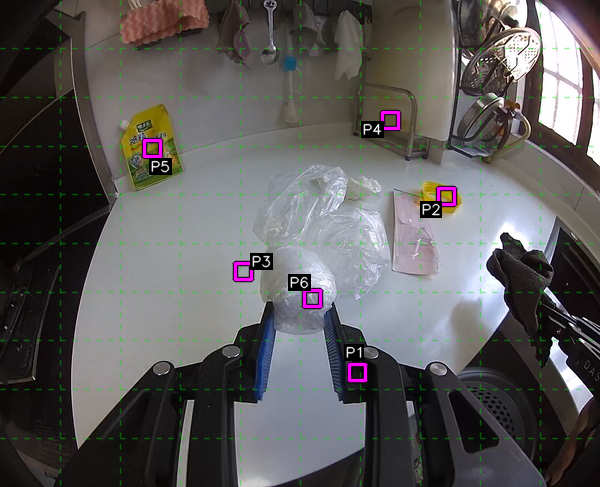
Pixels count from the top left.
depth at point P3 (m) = 0.24
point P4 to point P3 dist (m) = 0.50
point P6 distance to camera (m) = 0.10
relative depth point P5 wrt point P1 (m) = 0.33
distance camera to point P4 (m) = 0.47
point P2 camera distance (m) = 0.34
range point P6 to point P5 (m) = 0.51
